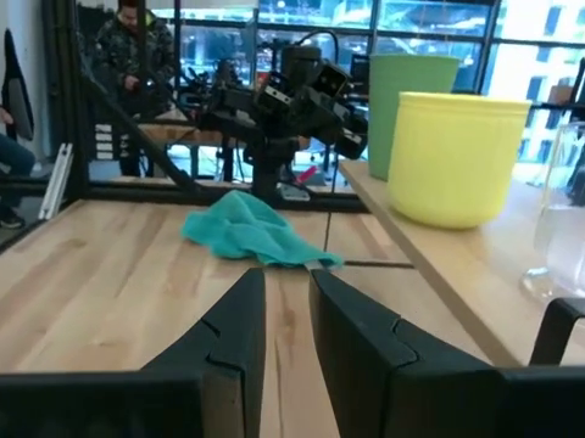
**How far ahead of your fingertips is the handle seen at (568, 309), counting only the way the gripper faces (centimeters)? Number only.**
1.4

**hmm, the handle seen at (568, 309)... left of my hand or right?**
right

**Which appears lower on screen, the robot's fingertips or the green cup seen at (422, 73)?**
the robot's fingertips

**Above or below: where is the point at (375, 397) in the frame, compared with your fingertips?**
below

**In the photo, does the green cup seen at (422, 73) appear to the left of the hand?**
no

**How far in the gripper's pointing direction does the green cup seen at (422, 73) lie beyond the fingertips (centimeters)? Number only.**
29.2

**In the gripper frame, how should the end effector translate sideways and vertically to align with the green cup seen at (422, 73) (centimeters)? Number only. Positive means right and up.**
[13.9, 5.3]

